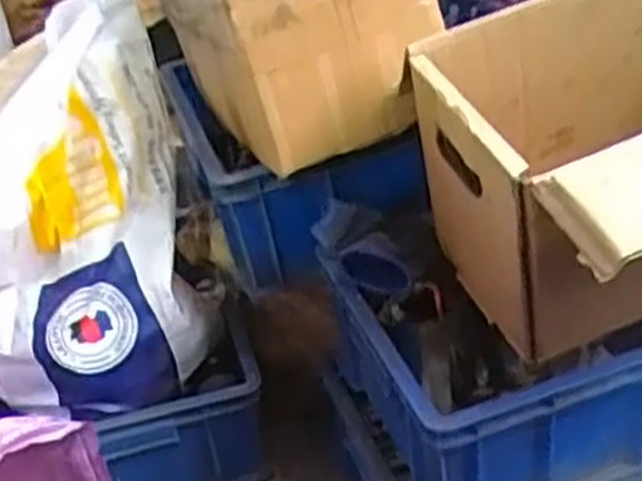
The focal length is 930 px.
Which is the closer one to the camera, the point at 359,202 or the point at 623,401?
the point at 623,401

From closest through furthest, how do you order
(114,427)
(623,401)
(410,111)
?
1. (623,401)
2. (410,111)
3. (114,427)

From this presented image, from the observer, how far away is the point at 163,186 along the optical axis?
3.063ft

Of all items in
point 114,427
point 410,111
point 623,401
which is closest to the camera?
point 623,401

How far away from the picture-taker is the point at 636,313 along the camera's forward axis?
2.475 ft

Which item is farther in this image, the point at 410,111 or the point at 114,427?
the point at 114,427

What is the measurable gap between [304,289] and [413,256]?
141mm

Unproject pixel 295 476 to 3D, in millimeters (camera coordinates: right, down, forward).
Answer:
(-28, 258, 995)

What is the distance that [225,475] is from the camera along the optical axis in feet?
3.28

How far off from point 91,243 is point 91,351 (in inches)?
4.14

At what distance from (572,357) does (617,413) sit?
0.06 meters

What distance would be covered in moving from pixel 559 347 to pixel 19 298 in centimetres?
53.2

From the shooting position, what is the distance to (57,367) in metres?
0.91

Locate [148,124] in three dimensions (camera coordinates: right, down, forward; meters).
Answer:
(-0.163, -0.109, 0.912)

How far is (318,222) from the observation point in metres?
0.88

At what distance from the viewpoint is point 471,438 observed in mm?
708

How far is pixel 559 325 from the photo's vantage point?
0.73 m

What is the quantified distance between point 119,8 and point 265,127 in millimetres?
167

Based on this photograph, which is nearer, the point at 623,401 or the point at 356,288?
the point at 623,401

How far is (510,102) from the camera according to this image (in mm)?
803

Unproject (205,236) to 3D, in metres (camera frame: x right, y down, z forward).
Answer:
(-0.125, -0.003, 1.023)

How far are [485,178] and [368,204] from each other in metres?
0.25

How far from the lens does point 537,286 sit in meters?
0.71
